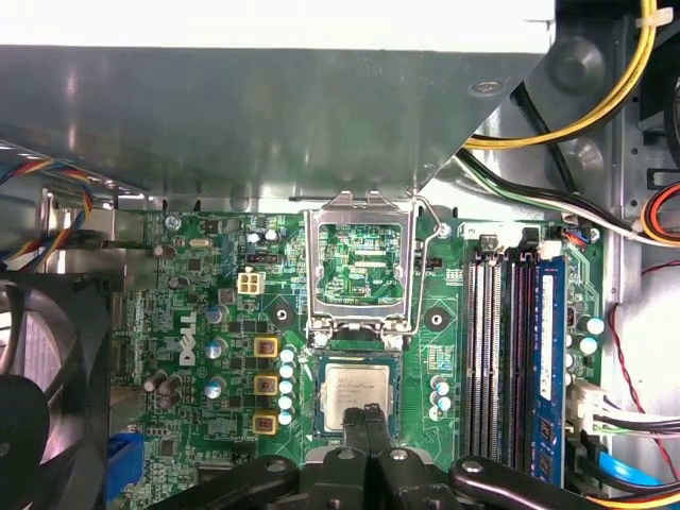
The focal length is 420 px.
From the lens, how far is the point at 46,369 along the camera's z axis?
136mm

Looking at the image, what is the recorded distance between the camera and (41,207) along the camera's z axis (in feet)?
0.542

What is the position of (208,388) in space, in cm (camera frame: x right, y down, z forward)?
(-6.2, 6.0, 19.6)

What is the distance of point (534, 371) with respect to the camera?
0.193 m

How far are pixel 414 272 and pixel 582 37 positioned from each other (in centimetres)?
15.1

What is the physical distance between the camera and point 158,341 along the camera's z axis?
20.7 centimetres

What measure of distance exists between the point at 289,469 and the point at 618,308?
0.193m

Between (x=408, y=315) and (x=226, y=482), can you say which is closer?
(x=226, y=482)

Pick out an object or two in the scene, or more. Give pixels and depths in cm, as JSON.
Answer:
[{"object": "cpu", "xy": [356, 392], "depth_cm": 19.8}, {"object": "green motherboard", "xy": [191, 275], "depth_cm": 20.8}]

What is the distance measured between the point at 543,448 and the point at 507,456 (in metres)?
0.021

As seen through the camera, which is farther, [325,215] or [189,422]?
[189,422]

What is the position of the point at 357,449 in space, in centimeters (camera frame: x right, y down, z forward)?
(0.5, 5.2, 11.4)

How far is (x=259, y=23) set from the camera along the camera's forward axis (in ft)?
0.213

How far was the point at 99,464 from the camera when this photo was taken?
0.152m

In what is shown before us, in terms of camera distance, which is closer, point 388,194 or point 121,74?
point 121,74

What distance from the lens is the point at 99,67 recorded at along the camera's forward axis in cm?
7.4

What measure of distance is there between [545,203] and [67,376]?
21.2 centimetres

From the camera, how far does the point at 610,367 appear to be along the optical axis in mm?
211
